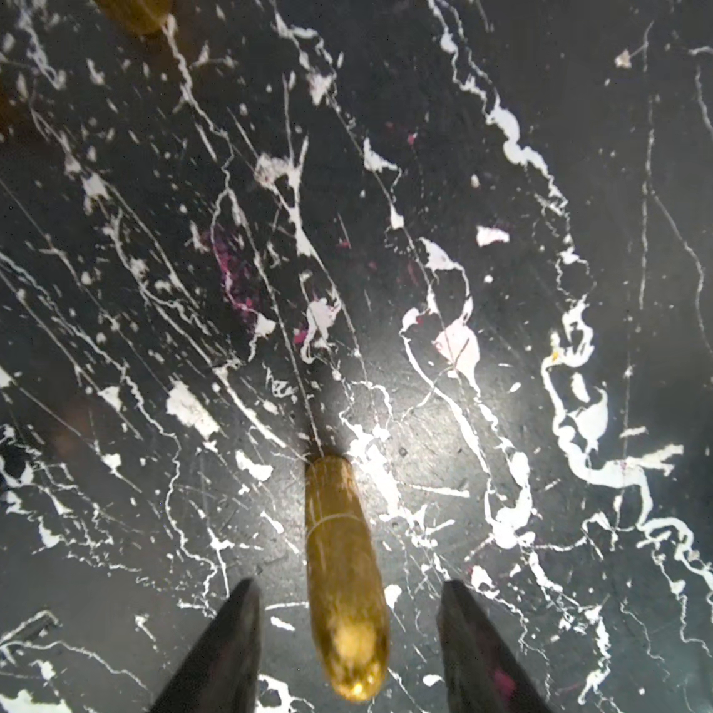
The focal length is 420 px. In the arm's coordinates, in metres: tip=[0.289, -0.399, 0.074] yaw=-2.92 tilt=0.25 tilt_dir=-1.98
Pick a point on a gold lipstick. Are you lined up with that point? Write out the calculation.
Gold lipstick: pixel (345, 571)
Going straight down, the gripper lands at: (357, 604)
Gap right in the picture ≈ -0.001 m
Gap up in the picture ≈ 0.003 m
Picture right, in the arm's axes = (cos(yaw), sin(yaw)) = (cos(-2.92), sin(-2.92)) = (-0.976, -0.220)
Picture up, in the arm's axes = (-sin(yaw), cos(yaw)) = (0.220, -0.976)
Move = gap right × picture right + gap up × picture up = -0.001 × (-0.976, -0.220) + 0.003 × (0.220, -0.976) = (0.002, -0.003) m
New position = tip + move = (0.289, -0.399) + (0.002, -0.003) = (0.291, -0.402) m
Distance to move = √(0.002² + (-0.003)²) = 0.004 m
Lined up (within 0.02 m)? 0.004 < 0.02, so yes
